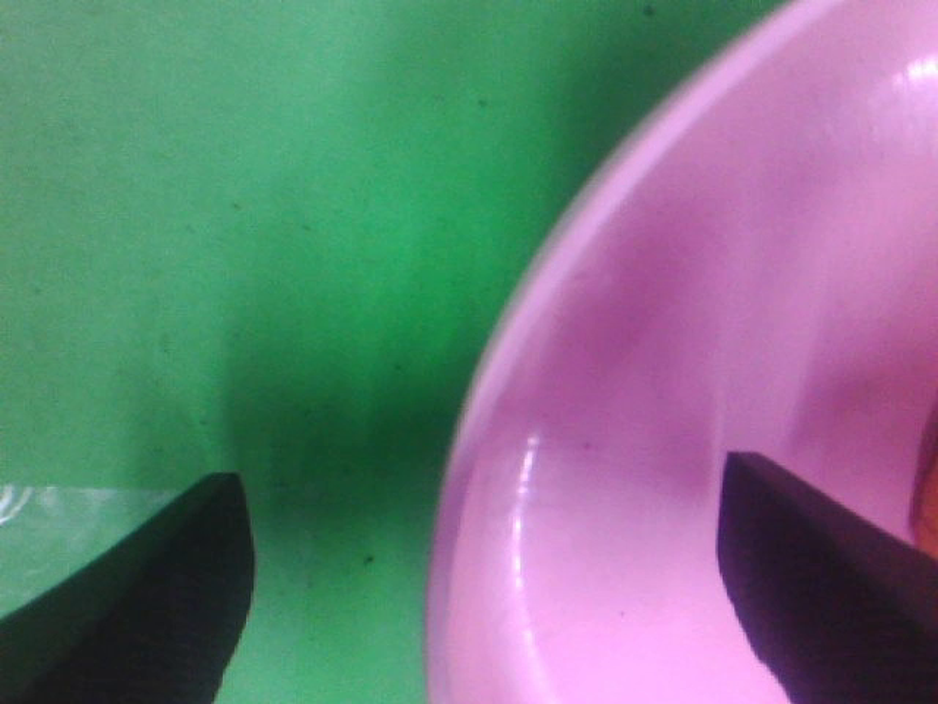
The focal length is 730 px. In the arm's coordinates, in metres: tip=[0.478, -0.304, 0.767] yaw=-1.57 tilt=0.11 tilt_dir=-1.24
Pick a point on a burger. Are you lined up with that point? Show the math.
Burger: at (927, 492)
Spot straight below the gripper: (464, 490)
Gap right in the image ≈ 0.087 m
Gap up in the image ≈ -0.005 m
Image right, in the arm's axes = (cos(yaw), sin(yaw)) = (cos(-1.57), sin(-1.57)) = (0.001, -1.000)
Image up, in the arm's axes = (-sin(yaw), cos(yaw)) = (1.000, 0.001)
Move = gap right × image right + gap up × image up = 0.087 × (0.001, -1.000) + (-0.005) × (1.000, 0.001) = (-0.005, -0.087) m
Target = tip + move = (0.478, -0.304) + (-0.005, -0.087) = (0.473, -0.391) m
Distance to move = √((-0.005)² + (-0.087)²) = 0.087 m
Lined up (within 0.02 m)? 0.087 ≥ 0.02, so no
